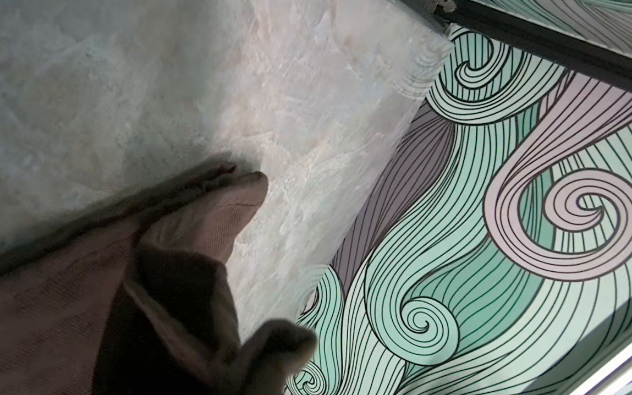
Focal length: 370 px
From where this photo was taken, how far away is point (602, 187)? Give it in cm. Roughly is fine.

58 cm

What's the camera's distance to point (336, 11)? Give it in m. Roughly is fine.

0.21 m

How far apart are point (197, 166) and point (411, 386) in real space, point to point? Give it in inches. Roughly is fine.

28 in

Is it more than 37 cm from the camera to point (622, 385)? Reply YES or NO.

YES

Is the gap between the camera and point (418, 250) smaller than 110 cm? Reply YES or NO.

YES

